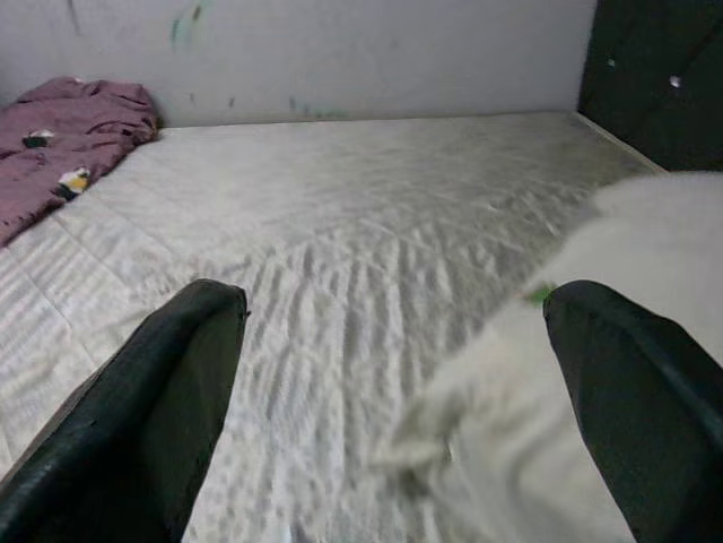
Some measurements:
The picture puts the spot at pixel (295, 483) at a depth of 0.399 m.
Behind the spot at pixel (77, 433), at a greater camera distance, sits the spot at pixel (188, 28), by 1.193 m.
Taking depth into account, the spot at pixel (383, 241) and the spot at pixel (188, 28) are 0.942 m apart.
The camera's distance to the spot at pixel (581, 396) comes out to 0.091 m.
